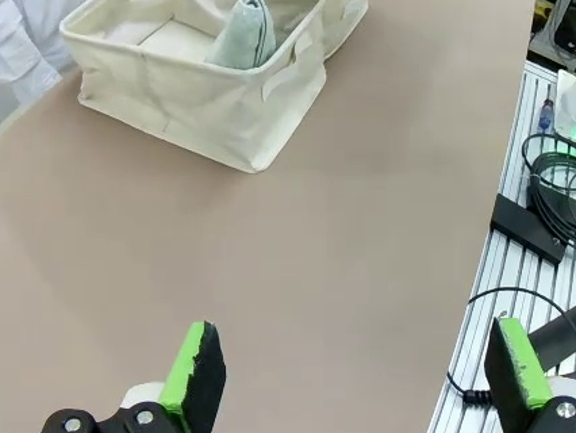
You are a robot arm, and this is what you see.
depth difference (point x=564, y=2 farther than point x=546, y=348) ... 135.8 centimeters
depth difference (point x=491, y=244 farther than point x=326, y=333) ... 24.4 centimeters
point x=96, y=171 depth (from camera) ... 54.0 centimeters
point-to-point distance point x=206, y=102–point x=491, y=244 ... 47.1 centimeters
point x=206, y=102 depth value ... 49.7 centimeters
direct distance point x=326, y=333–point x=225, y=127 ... 23.8 centimeters
